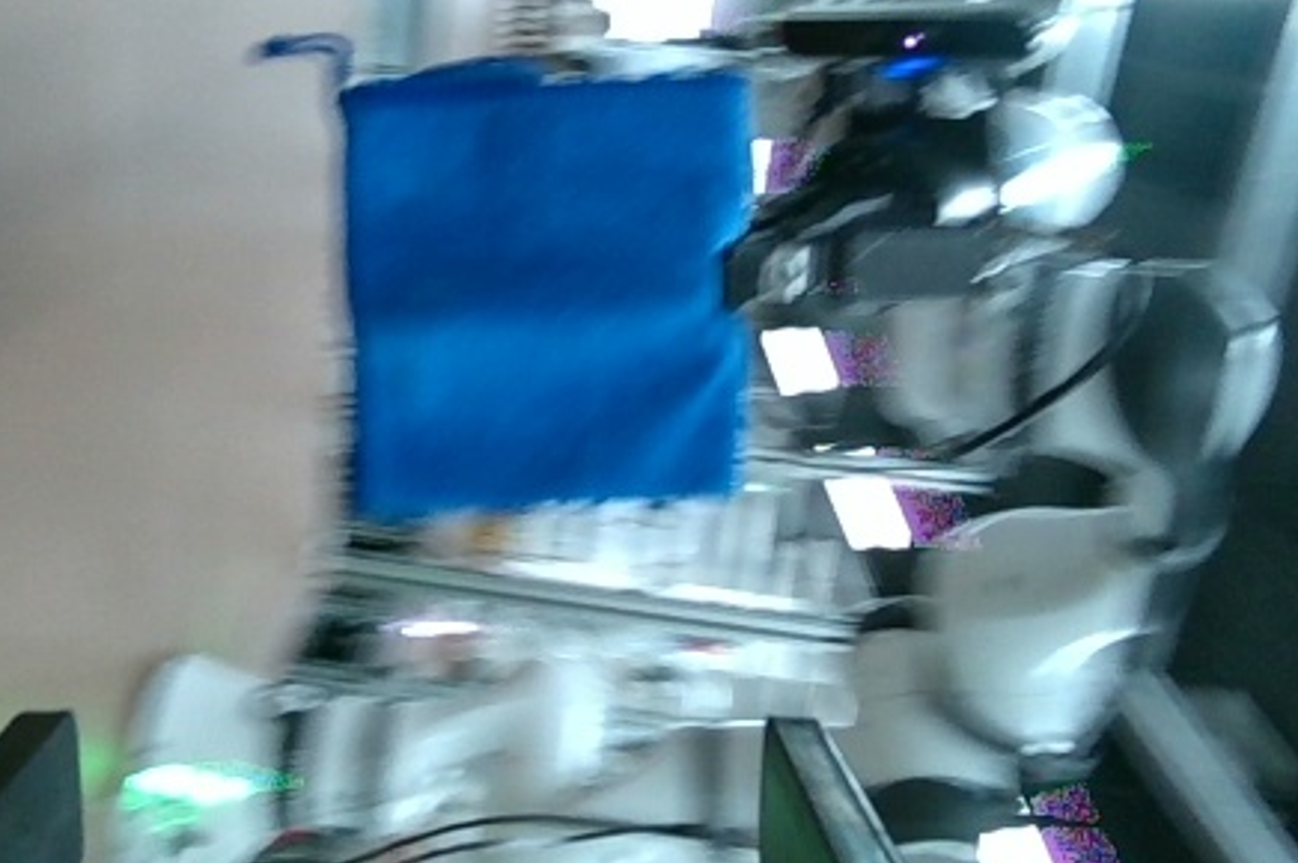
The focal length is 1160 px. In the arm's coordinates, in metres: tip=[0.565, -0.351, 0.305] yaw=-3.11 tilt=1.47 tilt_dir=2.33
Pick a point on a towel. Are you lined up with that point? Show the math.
Towel: pixel (543, 287)
Going straight down, the gripper lands: left of the picture
Offset right in the picture ≈ 0.221 m
Offset up in the picture ≈ -0.150 m
Picture right, in the arm's axes = (cos(yaw), sin(yaw)) = (cos(-3.11), sin(-3.11)) = (-1.000, -0.032)
Picture up, in the arm's axes = (-sin(yaw), cos(yaw)) = (0.032, -1.000)
Move = offset right × picture right + offset up × picture up = 0.221 × (-1.000, -0.032) + (-0.150) × (0.032, -1.000) = (-0.226, 0.143) m
Goal = tip + move = (0.565, -0.351) + (-0.226, 0.143) = (0.339, -0.208) m
Length of the move = √((-0.226)² + 0.143²) = 0.267 m
Lined up (within 0.02 m)? 0.267 ≥ 0.02, so no
